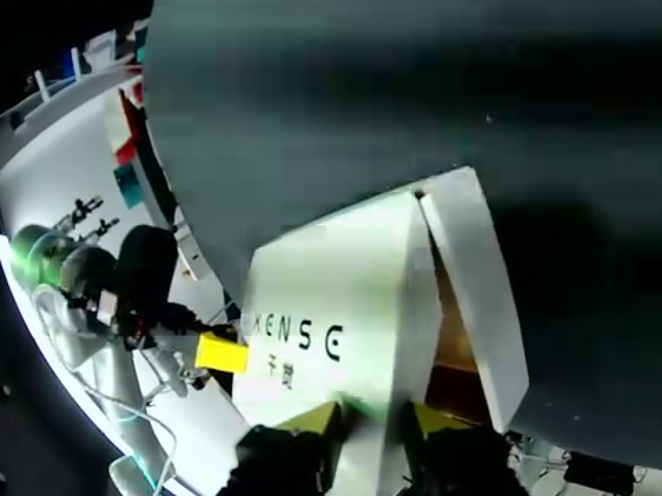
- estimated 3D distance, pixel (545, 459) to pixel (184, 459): 3323 millimeters
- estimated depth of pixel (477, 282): 109 millimeters
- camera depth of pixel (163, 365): 1308 millimeters
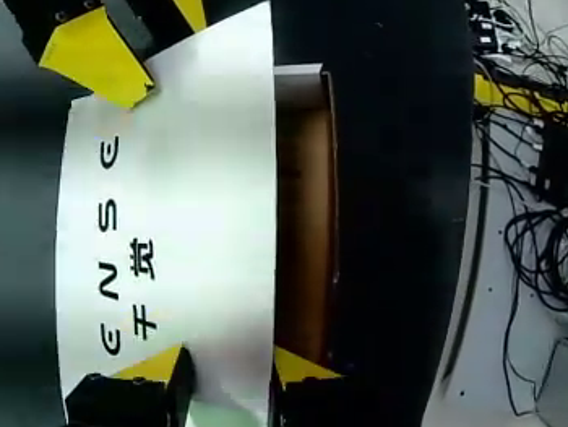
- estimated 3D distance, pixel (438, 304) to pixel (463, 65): 130 millimeters
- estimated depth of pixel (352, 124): 171 millimeters
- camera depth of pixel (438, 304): 157 millimeters
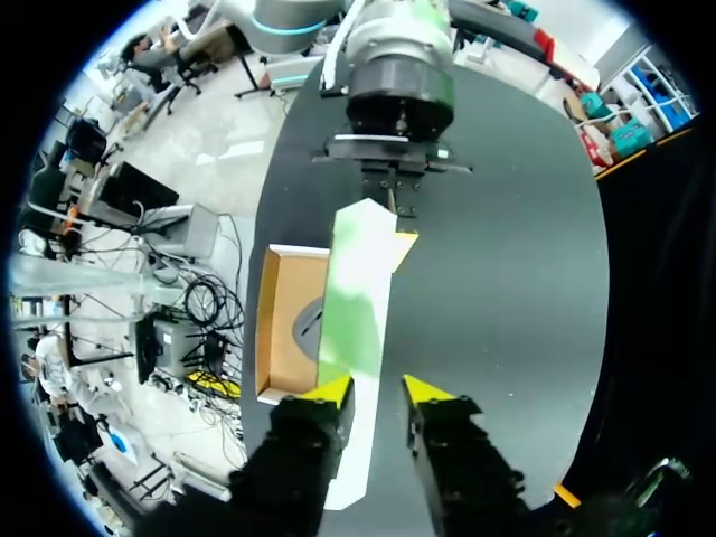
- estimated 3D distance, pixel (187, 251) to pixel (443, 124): 1076 millimeters
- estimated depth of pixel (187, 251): 774 millimeters
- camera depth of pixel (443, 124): 123 millimeters
